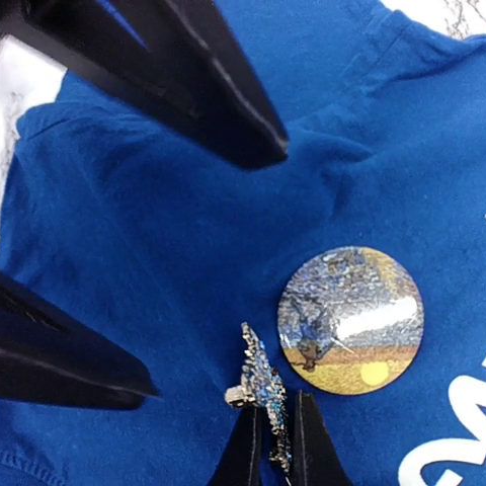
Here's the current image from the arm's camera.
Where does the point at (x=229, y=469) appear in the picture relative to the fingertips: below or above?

Below

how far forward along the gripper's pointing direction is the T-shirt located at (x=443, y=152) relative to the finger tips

0.056 m

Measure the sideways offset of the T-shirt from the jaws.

Right: 0.066 m

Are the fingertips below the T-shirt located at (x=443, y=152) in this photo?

Yes

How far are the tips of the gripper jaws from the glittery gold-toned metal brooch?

0.014 m

